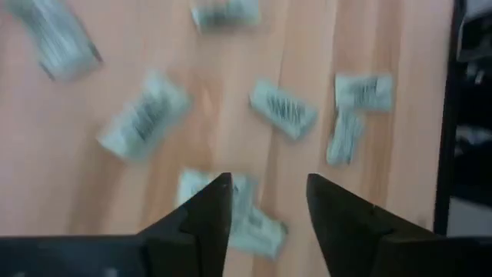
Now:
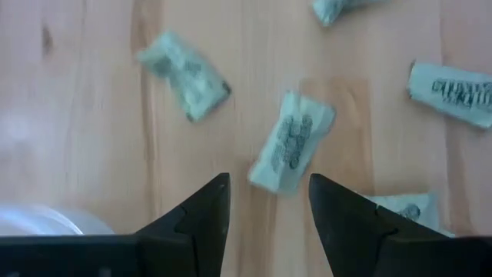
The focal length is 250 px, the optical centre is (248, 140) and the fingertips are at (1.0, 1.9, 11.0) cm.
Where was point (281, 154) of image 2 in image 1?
[136, 125]
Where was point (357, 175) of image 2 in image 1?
[200, 155]
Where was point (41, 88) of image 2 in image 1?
out of view
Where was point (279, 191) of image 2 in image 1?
[127, 157]
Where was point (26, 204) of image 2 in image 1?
out of view
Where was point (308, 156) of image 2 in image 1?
[161, 132]
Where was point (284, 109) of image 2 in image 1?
[146, 86]
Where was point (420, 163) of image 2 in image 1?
[249, 155]
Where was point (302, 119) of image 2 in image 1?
[161, 99]
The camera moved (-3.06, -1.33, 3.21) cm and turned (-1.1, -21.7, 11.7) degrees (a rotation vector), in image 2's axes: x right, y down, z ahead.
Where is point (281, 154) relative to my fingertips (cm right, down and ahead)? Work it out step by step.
Same point in image 1: (136, 125)
Lens distortion: small
Corrected for the turn = (136, 125) rotated by (1.1, 21.7, -11.7) degrees = (236, 134)
Disparity in x = 236 - 281 = -45 px
Pixels from centre = 236 - 248 = -12 px
Depth = (focal length * move right - pixels from centre * move ahead) / disparity = (250 * (-3.06) - (-12) * 3.21) / (-45) = (-765 - (-38.52)) / (-45) = -726.48 / (-45) = 16.1 cm
Right of the camera = (x - centre x) * depth / focal length = (281 - 248) * 16.1 / 250 = 2.1 cm
Down from the camera = (y - centre y) * depth / focal length = (154 - 140) * 16.1 / 250 = 0.9 cm
Offset = (right, down, depth) - fingertips = (2.1, 0.9, 16.1) - (1.0, 1.9, 11.0) = (1.1, -1.0, 5.1) cm
Would the fingertips close on that exact spot? no
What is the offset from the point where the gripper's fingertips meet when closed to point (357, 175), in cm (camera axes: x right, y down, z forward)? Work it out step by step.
Same point in image 1: (200, 155)
Lens distortion: small
Corrected for the turn = (200, 155) rotated by (1.1, 21.7, -11.7) degrees = (299, 150)
Disparity in x = 299 - 357 = -58 px
Pixels from centre = 299 - 248 = 51 px
Depth = (focal length * move right - pixels from centre * move ahead) / disparity = (250 * (-3.06) - 51 * 3.21) / (-58) = (-765 - 163.71) / (-58) = -928.71 / (-58) = 16.0 cm
Right of the camera = (x - centre x) * depth / focal length = (357 - 248) * 16.0 / 250 = 7.0 cm
Down from the camera = (y - centre y) * depth / focal length = (175 - 140) * 16.0 / 250 = 2.2 cm
Offset = (right, down, depth) - fingertips = (7.0, 2.2, 16.0) - (1.0, 1.9, 11.0) = (6.0, 0.3, 5.0) cm
Would the fingertips close on that exact spot? no
